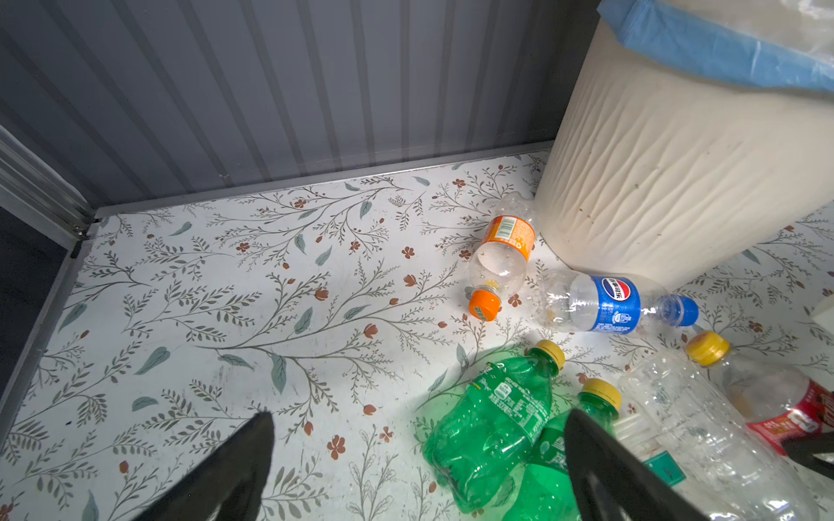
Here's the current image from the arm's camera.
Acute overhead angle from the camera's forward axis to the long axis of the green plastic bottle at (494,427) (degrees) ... 45°
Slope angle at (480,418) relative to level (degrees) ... 16°
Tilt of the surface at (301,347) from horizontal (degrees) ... 0°
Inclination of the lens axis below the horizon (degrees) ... 56°
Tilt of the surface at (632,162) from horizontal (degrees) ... 85°
